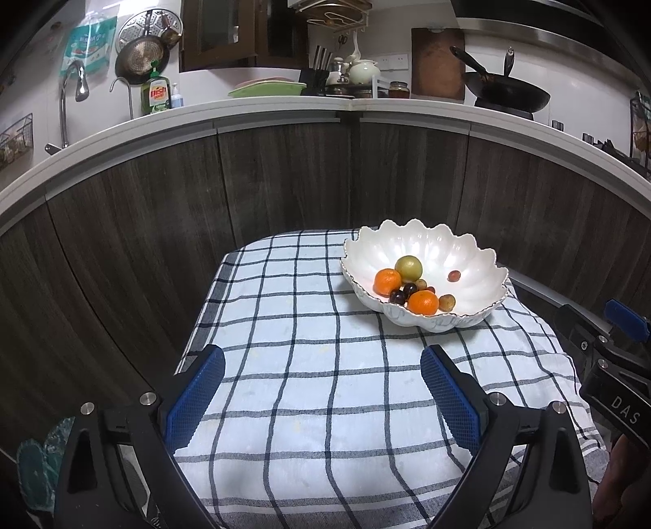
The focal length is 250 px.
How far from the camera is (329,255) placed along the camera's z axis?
519 mm

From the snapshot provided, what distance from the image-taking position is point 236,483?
17.2cm

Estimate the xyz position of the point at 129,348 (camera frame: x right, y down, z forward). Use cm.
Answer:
(-47.3, 17.7, 46.4)

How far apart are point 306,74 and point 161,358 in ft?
4.188

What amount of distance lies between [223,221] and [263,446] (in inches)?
19.37

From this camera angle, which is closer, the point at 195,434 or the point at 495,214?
the point at 195,434

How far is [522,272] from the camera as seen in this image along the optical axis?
509 mm

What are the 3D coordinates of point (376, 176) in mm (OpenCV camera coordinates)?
(173, -316, 731)

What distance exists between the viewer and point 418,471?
0.176 metres

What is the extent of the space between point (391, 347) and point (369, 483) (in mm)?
184

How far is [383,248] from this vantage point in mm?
479

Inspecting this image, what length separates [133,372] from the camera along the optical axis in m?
0.486

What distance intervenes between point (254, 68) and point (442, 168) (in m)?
0.981

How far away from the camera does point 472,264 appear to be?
0.414 metres

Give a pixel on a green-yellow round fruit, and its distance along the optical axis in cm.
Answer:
[409,267], 39.4 cm

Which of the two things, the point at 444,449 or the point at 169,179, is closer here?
the point at 444,449

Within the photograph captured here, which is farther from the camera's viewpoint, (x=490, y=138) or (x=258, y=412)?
(x=490, y=138)

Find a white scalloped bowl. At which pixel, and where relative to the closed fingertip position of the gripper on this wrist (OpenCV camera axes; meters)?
[464,265], offset (0.277, -0.057, 0.296)

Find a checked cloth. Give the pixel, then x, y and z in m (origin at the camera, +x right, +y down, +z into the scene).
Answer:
[309,346], at (-0.017, 0.094, 0.327)

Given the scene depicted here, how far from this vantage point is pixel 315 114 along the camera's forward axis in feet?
1.968
